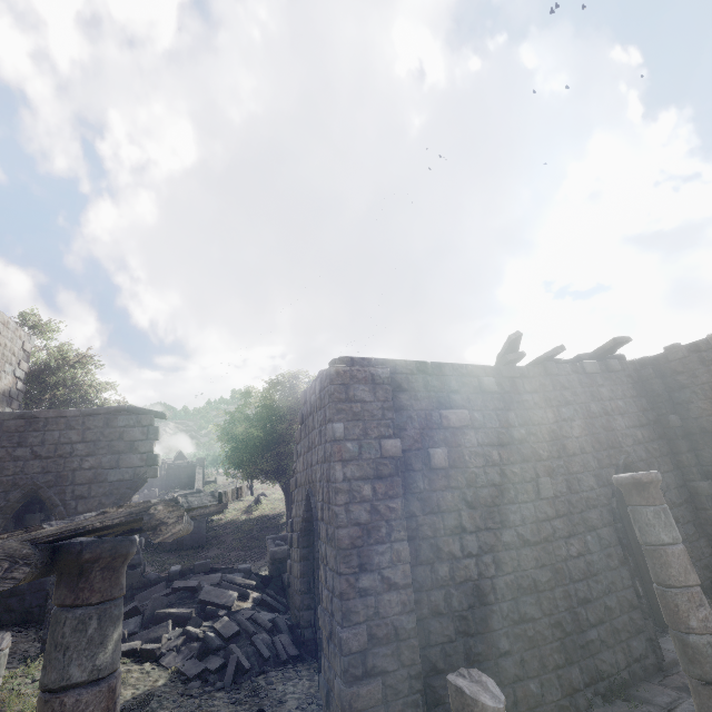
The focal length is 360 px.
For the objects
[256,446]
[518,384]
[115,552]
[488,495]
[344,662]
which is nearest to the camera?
[115,552]

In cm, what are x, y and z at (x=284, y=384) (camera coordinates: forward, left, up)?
(2277, 459, -181)

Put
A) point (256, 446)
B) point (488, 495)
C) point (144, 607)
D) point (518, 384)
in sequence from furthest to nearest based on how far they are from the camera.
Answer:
point (256, 446) → point (144, 607) → point (518, 384) → point (488, 495)

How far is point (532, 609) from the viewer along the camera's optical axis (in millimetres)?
7016

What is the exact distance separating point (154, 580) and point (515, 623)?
40.3 ft

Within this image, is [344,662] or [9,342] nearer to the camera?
[344,662]

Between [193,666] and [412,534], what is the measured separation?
20.2ft

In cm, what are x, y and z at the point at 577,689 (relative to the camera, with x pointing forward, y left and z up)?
(674, -420, -631)

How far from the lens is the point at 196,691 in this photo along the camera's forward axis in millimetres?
7258

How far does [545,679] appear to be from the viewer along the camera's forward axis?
21.7 ft

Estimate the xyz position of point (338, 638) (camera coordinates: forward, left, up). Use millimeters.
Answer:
(5582, 270, -4422)

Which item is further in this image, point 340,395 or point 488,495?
point 488,495

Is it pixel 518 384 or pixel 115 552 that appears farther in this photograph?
pixel 518 384

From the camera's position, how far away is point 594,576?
7.77 metres

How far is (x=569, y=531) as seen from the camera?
7996mm

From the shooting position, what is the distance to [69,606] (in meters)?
2.71

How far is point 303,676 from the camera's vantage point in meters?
8.04

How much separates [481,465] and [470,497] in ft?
2.53

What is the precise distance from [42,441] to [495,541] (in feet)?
42.5

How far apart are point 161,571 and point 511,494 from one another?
60.9 ft

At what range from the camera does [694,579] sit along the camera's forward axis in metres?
4.77

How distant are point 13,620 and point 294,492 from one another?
9658mm

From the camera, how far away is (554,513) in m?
8.04
